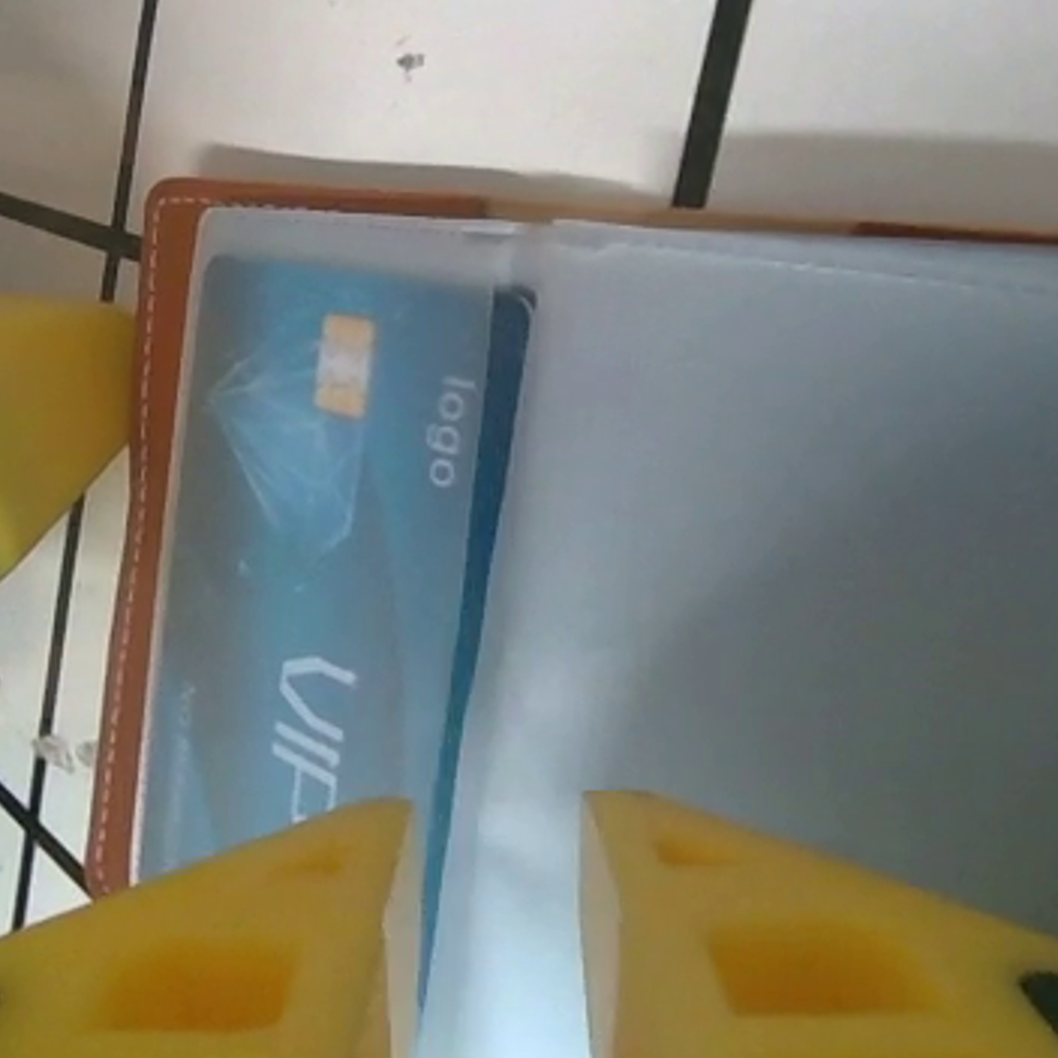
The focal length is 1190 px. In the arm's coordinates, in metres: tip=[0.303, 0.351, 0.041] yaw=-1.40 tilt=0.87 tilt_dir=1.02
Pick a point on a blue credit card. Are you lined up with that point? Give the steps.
Blue credit card: at (350, 392)
Going straight down, the gripper lands at: (698, 787)
Error right in the image: about -0.035 m
Error up in the image: about 0.040 m
Image right, in the arm's axes = (cos(yaw), sin(yaw)) = (cos(-1.40), sin(-1.40)) = (0.170, -0.985)
Image up, in the arm's axes = (-sin(yaw), cos(yaw)) = (0.985, 0.170)
Move = error right * image right + error up * image up = -0.035 * (0.170, -0.985) + 0.040 * (0.985, 0.170) = (0.033, 0.041) m
New position = tip + move = (0.303, 0.351) + (0.033, 0.041) = (0.336, 0.392) m
Length of the move = sqrt(0.033^2 + 0.041^2) = 0.053 m
Lined up (within 0.02 m)? 0.053 >= 0.02, so no
